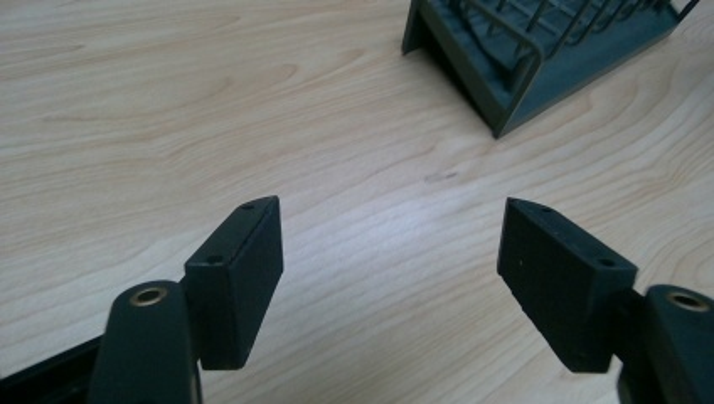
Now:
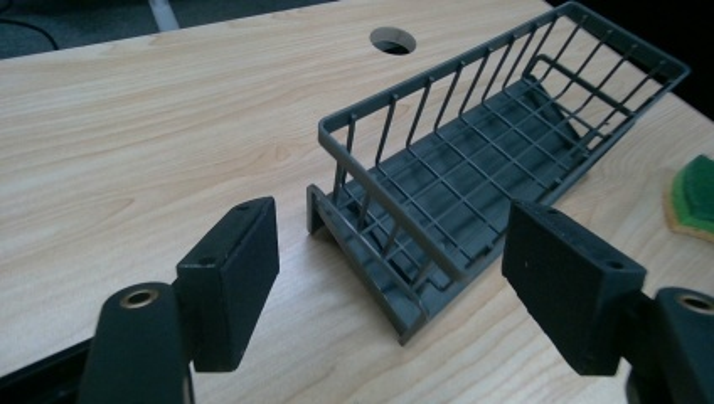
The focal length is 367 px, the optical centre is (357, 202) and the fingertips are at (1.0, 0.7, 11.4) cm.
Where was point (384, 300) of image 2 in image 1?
[482, 89]
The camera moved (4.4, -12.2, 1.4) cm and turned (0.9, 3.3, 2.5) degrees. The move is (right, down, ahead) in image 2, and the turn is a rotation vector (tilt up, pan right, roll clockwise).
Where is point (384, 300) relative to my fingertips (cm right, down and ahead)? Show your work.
In image 1: (482, 89)
Lens distortion: small
Without the rotation = (482, 89) rotated by (-0.9, -3.3, -2.5) degrees = (454, 92)
Shift in y = 92 − 300 = -208 px
Pixels from centre = 92 − 202 = -110 px
Depth = (focal length × move down − pixels from centre × move ahead) / shift = (367 × (-12.2) − (-110) × 1.4) / (-208) = (-4477.4 − (-154)) / (-208) = -4323.4 / (-208) = 20.8 cm
Right of the camera = (x − centre x) × depth / focal length = (384 − 357) × 20.8 / 367 = 1.5 cm
Down from the camera = (y − centre y) × depth / focal length = (300 − 202) × 20.8 / 367 = 5.6 cm
From the fingertips = (right, down, depth) − fingertips = (1.5, 5.6, 20.8) − (1.0, 0.7, 11.4) = (0.5, 4.9, 9.4) cm
Between the fingers? no
